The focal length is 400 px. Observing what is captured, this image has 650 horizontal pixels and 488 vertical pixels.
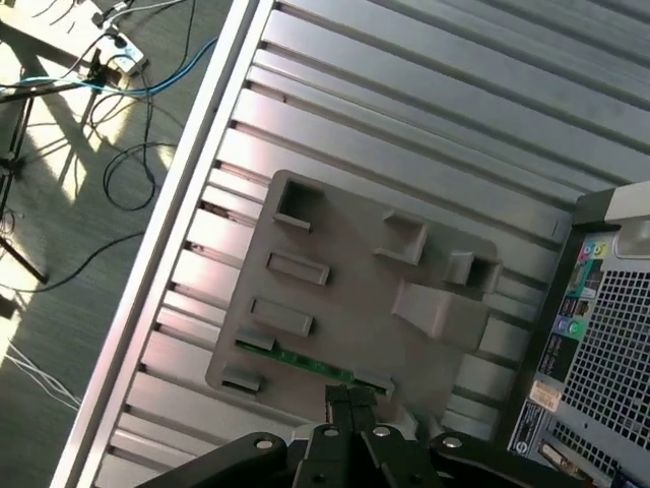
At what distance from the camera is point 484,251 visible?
0.370 meters

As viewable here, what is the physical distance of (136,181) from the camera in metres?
1.195

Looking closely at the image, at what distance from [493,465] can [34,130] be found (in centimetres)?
146.4

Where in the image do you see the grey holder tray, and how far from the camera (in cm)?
(355, 275), 36.4 cm

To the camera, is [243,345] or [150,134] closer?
[243,345]

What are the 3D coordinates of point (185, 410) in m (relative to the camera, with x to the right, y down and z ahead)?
(-0.126, 0.147, 0.366)

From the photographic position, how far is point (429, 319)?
0.245m

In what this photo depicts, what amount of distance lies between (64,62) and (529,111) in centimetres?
128.0

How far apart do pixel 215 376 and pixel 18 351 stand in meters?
1.163

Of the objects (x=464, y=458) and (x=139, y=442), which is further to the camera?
(x=139, y=442)

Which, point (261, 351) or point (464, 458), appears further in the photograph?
point (261, 351)

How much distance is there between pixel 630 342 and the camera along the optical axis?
274 mm

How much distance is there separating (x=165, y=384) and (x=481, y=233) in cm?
32.4

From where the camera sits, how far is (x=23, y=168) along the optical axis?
117.8cm

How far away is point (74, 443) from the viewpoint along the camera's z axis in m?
0.361

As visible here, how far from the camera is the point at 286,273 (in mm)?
361

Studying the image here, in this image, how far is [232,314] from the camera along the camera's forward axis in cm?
36.0

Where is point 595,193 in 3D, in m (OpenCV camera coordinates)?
(0.235, -0.049, 0.344)
